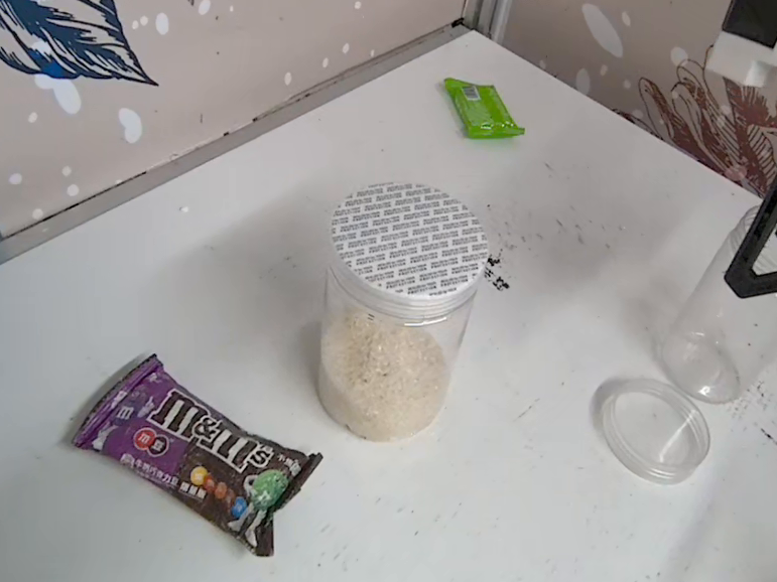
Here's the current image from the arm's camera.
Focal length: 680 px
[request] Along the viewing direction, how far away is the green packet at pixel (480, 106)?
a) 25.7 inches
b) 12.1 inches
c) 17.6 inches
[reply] a) 25.7 inches
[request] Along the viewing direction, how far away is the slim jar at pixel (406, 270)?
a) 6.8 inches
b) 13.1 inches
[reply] b) 13.1 inches
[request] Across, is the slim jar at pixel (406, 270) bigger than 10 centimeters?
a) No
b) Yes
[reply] a) No
